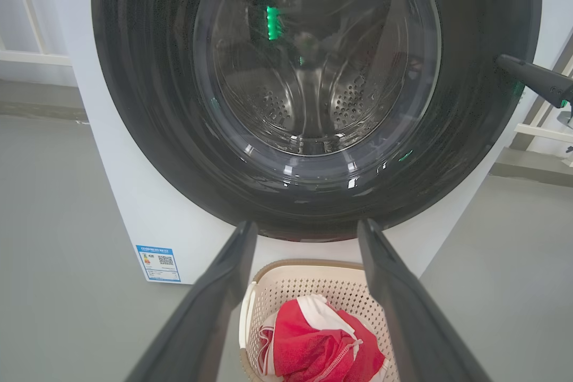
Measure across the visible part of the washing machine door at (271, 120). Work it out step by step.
True size ~ 49.3 cm
Edge pixels: (122, 120), (507, 120)
Apparent size = 507 - 122 = 385 px
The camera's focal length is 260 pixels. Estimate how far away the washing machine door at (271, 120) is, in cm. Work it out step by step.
Distance = focal length * true size / apparent size = 260 * 49.3 / 385 = 33.3 cm
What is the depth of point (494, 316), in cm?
67.4
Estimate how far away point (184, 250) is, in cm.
51.8
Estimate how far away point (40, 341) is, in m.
0.47
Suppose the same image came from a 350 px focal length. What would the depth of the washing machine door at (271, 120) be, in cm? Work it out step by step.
Distance = focal length * true size / apparent size = 350 * 49.3 / 385 = 44.8 cm
